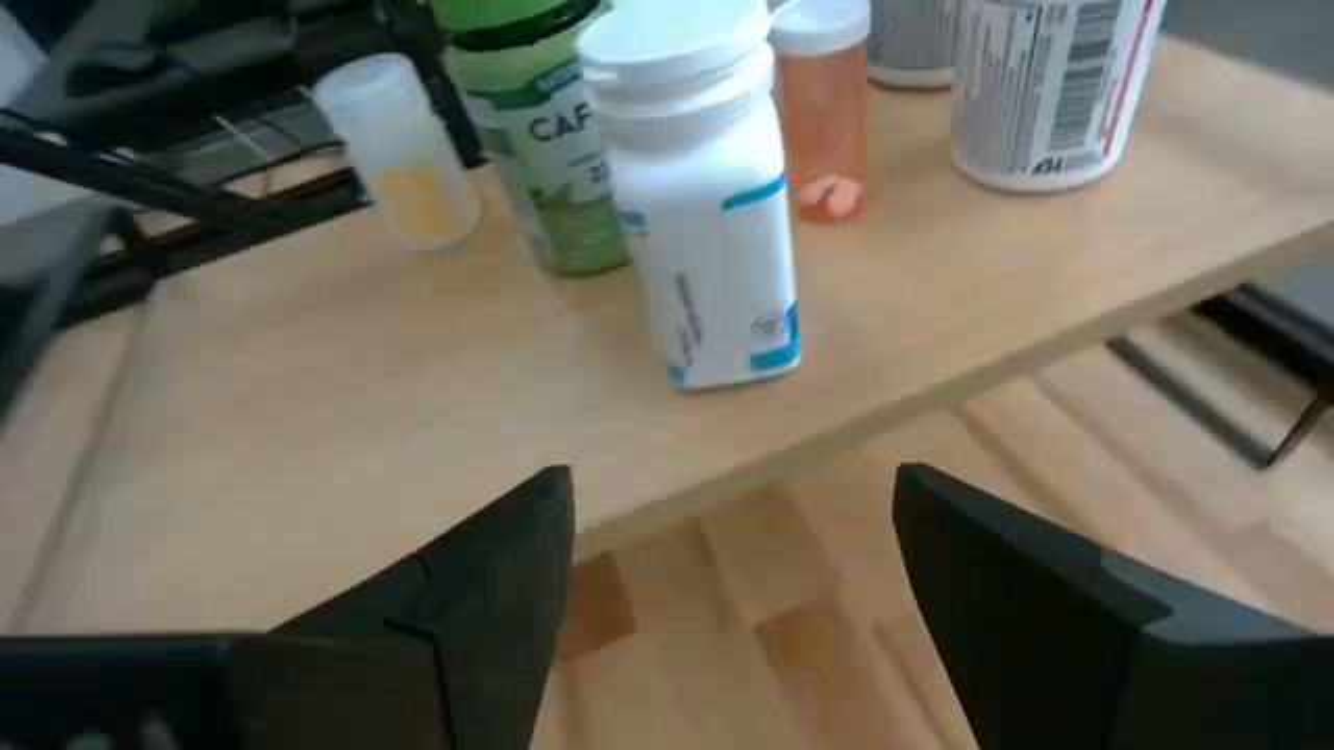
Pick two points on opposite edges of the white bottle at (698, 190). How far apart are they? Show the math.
Real size ≈ 3.6 cm
Edges: (614, 199), (786, 182)
Size in pixels = √((786 - 614)² + (199 - 182)²) = 173 px
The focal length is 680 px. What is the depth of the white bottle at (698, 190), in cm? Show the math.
Depth = focal length × real size / size in pixels = 680 × 3.6 / 173 = 14.2 cm
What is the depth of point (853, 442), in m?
0.165
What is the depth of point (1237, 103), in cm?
21.2
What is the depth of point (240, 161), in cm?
71.9
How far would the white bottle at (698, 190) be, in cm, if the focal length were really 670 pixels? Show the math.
Depth = focal length × real size / size in pixels = 670 × 3.6 / 173 = 13.9 cm
